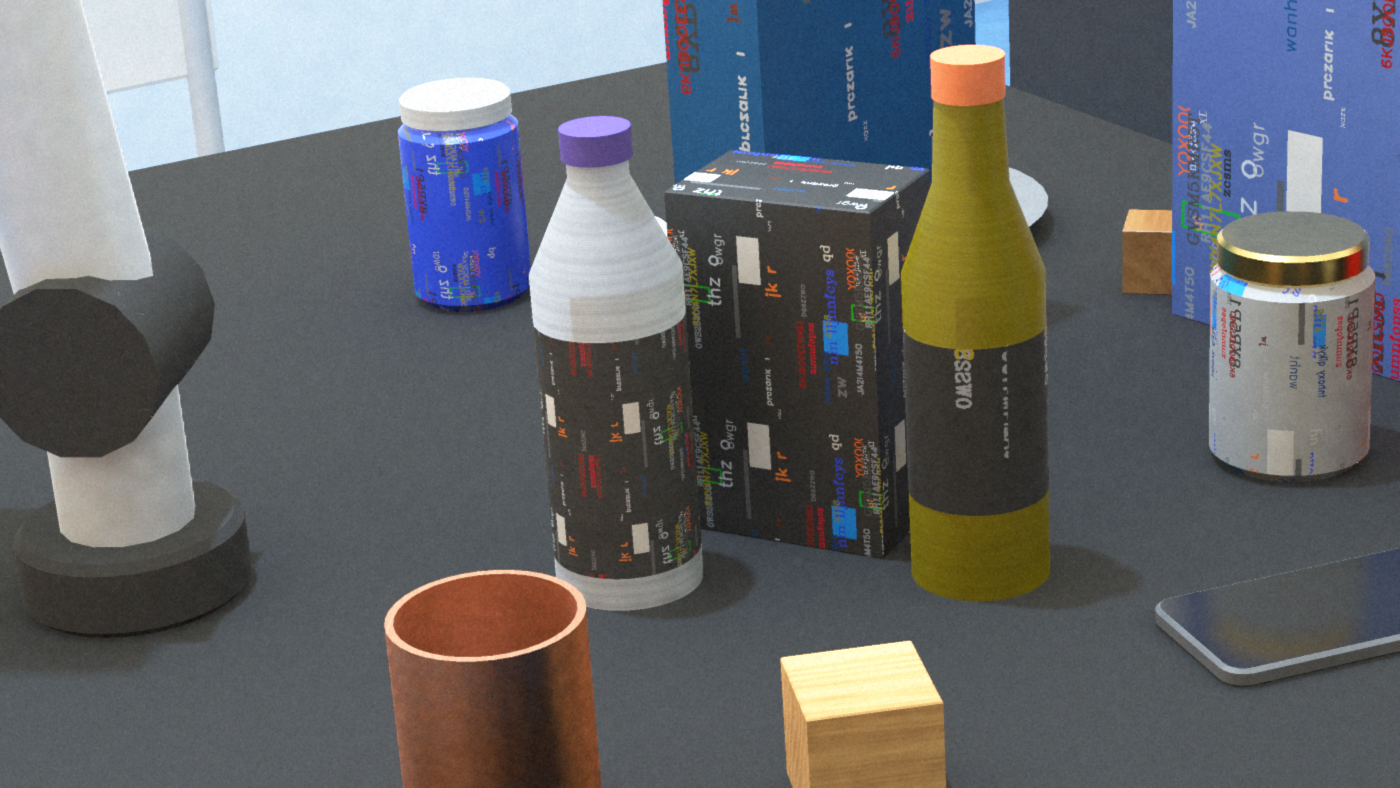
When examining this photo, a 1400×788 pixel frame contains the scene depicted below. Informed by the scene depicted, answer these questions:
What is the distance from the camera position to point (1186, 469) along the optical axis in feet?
4.165

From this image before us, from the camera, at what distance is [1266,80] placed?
1361mm

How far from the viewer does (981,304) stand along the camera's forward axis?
1105 millimetres

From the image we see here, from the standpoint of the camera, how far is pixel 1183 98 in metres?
1.407

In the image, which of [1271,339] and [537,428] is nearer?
[1271,339]

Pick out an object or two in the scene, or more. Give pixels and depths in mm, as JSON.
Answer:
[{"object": "mug", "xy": [495, 697], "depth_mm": 916}]

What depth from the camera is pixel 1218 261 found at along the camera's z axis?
1240 mm

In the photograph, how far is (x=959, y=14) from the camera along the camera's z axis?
1386mm

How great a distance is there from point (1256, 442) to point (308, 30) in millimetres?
3453

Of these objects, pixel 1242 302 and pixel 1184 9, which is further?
pixel 1184 9

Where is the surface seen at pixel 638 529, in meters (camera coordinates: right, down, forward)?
(-0.026, 0.058, 1.155)

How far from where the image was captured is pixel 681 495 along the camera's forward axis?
1.162 m

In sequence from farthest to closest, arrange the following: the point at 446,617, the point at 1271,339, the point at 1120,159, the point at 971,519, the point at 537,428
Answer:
the point at 1120,159 > the point at 537,428 > the point at 1271,339 > the point at 971,519 > the point at 446,617

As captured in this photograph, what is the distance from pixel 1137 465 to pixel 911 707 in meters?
0.341

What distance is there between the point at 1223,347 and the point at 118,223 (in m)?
0.496

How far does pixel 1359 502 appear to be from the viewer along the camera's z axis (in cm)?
122.4

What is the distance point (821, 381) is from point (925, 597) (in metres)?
0.104

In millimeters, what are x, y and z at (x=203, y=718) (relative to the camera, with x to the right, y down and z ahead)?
(-201, 132, 1102)
